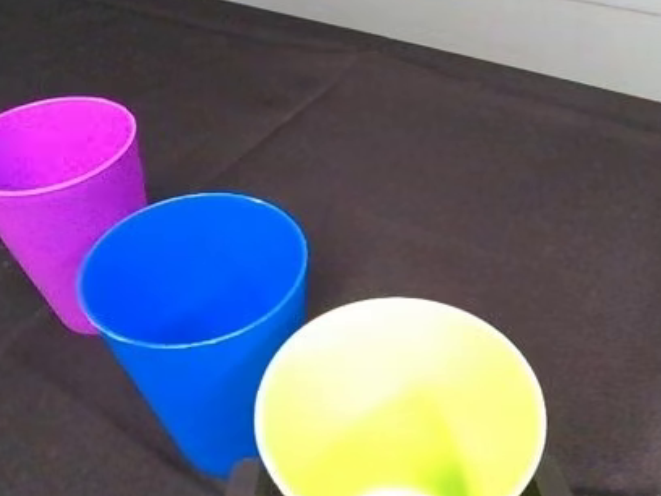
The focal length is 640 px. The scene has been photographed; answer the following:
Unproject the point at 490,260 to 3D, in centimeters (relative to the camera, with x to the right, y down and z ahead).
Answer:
(7.4, 0.6, 29.4)

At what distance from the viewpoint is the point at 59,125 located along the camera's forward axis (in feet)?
0.846

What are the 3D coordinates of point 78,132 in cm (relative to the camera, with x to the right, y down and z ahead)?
(-10.1, -4.6, 26.0)

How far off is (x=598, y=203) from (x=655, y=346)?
0.308 ft

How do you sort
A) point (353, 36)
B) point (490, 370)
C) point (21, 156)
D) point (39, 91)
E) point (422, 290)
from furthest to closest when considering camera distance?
point (353, 36)
point (39, 91)
point (422, 290)
point (21, 156)
point (490, 370)

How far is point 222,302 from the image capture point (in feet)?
0.751

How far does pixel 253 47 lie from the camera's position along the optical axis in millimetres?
478

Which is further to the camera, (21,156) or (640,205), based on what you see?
(640,205)

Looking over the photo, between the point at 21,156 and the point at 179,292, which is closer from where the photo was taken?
the point at 179,292

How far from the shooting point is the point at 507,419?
155 millimetres

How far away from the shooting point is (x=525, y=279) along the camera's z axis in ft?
0.929

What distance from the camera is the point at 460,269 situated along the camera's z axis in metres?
0.290

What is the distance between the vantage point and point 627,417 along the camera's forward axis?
0.227m

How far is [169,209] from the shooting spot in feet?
0.660

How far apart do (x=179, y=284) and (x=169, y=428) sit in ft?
0.156

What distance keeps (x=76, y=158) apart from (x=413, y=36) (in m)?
0.595

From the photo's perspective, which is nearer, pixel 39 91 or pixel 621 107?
pixel 621 107

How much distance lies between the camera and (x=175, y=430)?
200mm

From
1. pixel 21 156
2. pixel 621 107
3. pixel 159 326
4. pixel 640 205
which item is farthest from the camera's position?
pixel 621 107

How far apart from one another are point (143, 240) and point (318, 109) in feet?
0.747

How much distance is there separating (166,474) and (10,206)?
104 mm

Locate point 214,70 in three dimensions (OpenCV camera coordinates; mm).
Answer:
(-81, -124, 454)

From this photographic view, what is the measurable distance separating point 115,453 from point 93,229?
80mm
